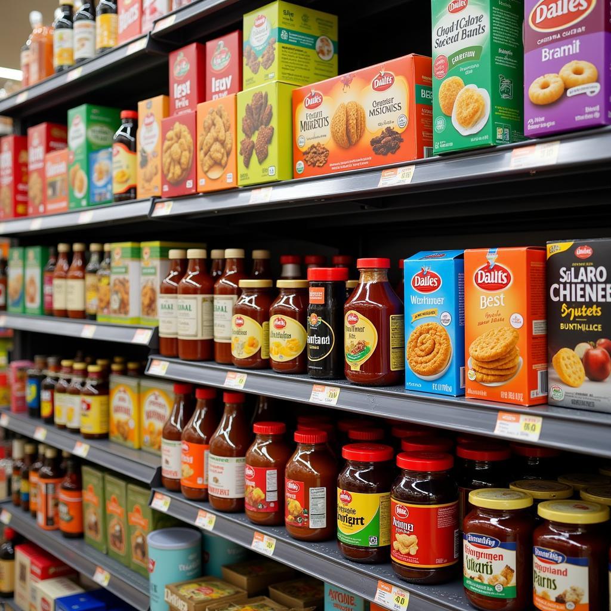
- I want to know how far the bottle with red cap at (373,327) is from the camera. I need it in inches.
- roughly 52.5 in
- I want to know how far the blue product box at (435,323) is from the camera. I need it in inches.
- roughly 50.1 in
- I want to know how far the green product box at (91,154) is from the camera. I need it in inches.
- roughly 81.0 in
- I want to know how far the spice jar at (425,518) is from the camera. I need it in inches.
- roughly 49.7 in
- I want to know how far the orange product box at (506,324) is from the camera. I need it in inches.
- roughly 47.0 in
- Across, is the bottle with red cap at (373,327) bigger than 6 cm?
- yes
